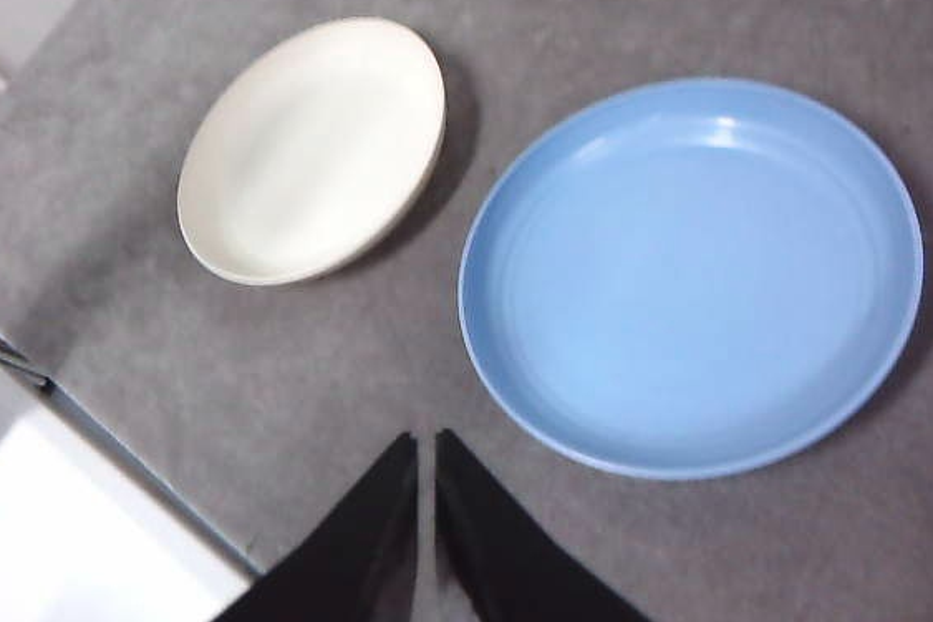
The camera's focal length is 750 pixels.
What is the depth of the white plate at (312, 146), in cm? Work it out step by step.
Actual size ≈ 19.7 cm
Edge pixels: (203, 264), (425, 42)
Size in pixels = √((425 − 203)² + (264 − 42)²) = 314 px
Depth = focal length × actual size / size in pixels = 750 × 19.7 / 314 = 47.1 cm
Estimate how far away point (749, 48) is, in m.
0.40
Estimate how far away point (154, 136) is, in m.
0.60
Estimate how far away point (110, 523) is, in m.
0.44
